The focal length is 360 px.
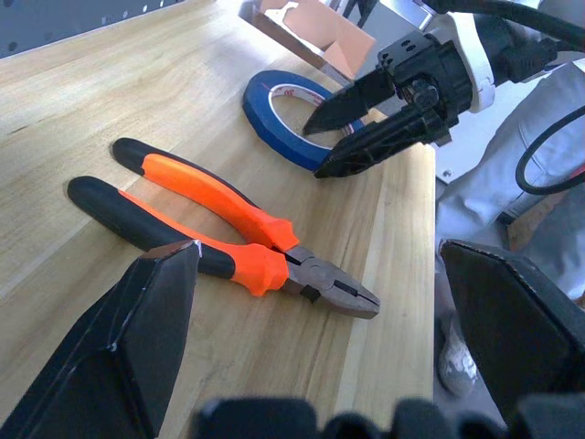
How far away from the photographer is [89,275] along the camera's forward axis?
5.95 inches

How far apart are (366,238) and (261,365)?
12.1 cm

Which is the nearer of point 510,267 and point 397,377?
point 510,267

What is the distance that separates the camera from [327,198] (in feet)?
0.843

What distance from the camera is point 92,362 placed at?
0.057 meters

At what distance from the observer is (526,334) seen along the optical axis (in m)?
0.068

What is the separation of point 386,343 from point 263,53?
29.1 cm

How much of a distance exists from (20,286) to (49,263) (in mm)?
13

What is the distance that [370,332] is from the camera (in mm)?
202

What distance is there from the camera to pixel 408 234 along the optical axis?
0.894 ft

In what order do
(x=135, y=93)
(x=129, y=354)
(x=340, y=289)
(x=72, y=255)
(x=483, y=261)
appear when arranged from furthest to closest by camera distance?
(x=135, y=93) → (x=340, y=289) → (x=72, y=255) → (x=483, y=261) → (x=129, y=354)

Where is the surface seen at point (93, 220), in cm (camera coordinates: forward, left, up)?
(16.6, 9.2, 0.0)

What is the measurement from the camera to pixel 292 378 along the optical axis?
6.55 inches

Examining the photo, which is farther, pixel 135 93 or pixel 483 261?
pixel 135 93

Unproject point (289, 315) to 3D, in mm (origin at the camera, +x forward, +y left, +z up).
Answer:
(184, 1, -48)

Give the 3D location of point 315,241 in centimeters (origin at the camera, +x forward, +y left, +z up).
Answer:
(22.5, -1.5, -1.3)

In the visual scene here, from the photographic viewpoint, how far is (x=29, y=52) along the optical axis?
0.214 meters

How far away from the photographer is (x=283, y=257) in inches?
7.15

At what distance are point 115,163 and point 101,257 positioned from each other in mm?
60

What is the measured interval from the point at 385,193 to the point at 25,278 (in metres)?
0.240

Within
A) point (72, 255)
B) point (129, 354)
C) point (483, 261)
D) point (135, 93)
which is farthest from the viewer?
point (135, 93)

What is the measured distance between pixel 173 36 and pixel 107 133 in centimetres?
14.3

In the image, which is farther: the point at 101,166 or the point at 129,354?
the point at 101,166
